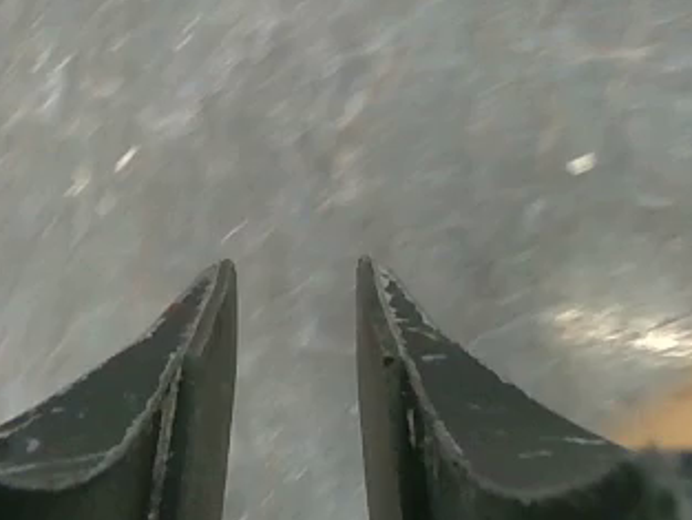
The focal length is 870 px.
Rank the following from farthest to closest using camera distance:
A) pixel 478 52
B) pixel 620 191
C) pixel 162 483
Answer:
1. pixel 478 52
2. pixel 620 191
3. pixel 162 483

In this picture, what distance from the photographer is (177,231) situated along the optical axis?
0.39m

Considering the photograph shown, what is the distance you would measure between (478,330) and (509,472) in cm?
28.8

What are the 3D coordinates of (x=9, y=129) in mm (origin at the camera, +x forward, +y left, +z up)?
(414, 165, 64)

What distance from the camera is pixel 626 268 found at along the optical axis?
1.157 feet

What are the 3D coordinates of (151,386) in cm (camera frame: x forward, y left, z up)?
(9.4, 2.1, -1.3)

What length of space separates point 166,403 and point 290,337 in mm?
277

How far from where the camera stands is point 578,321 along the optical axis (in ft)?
1.15

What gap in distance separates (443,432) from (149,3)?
1.258ft

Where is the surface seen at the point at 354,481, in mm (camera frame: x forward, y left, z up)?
(347, -3, -85)

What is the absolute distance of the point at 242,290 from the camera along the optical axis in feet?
1.23

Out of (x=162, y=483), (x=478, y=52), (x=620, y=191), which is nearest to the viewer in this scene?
(x=162, y=483)

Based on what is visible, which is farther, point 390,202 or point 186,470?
point 390,202

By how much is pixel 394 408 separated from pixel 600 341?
27.5cm

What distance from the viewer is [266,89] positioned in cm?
39.8

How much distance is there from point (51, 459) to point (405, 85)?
0.33 meters

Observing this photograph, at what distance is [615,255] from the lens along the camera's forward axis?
355 mm

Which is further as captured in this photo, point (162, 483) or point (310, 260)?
point (310, 260)

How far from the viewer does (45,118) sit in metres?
0.41

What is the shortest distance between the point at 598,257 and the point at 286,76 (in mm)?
160

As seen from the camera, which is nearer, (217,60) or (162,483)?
(162,483)

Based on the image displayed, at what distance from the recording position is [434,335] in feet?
0.37

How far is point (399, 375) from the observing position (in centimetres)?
9.9
